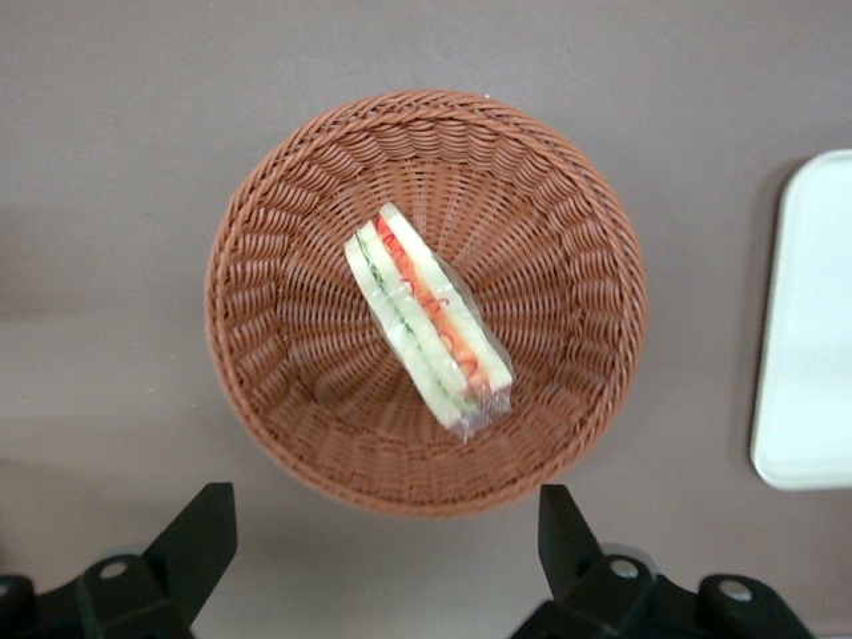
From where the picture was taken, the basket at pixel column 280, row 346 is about 38.9 cm away.
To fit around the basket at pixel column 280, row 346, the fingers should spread 28.8 cm.
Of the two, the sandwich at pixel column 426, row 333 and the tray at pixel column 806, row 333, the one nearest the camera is the sandwich.
